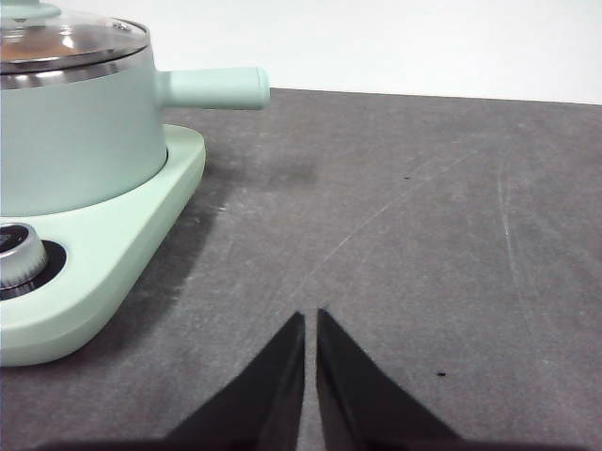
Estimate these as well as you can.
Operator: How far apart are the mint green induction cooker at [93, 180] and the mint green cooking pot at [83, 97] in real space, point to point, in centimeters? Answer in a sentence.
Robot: Taking depth into account, the mint green induction cooker at [93, 180] and the mint green cooking pot at [83, 97] are 5.4 cm apart.
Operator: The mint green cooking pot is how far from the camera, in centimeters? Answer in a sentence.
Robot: From where the picture was taken, the mint green cooking pot is about 24.9 cm away.
